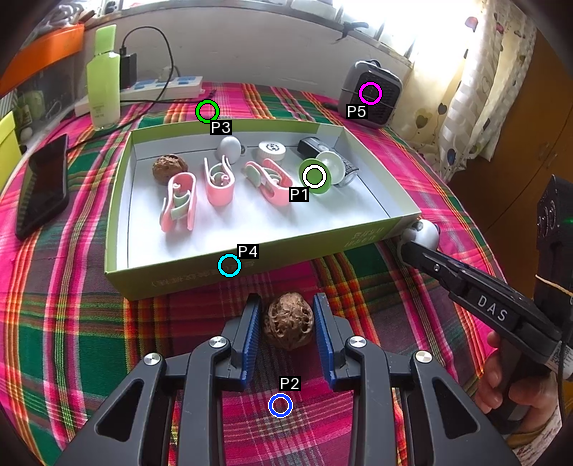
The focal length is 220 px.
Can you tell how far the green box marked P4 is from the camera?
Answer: Roughly 11.6 centimeters.
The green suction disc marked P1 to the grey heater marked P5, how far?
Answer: I get 29.7 centimeters.
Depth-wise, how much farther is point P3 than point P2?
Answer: by 16.5 centimeters
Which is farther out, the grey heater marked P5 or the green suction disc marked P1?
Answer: The grey heater, it's more distant.
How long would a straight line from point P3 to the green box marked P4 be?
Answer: It comes to 26.1 centimeters.
